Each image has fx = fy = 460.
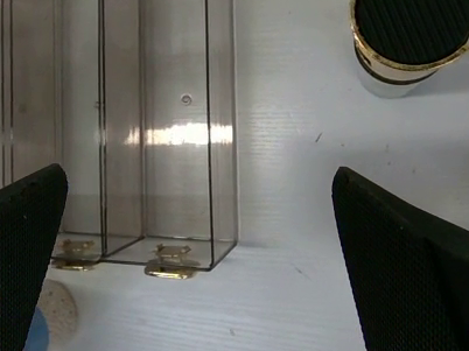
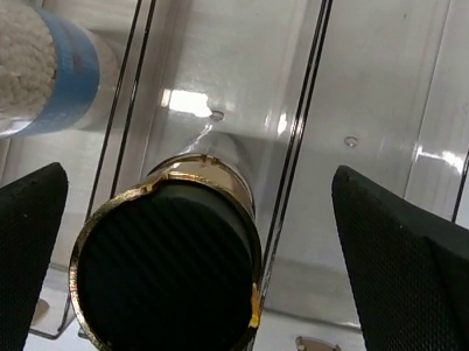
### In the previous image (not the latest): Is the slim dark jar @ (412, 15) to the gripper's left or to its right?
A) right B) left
A

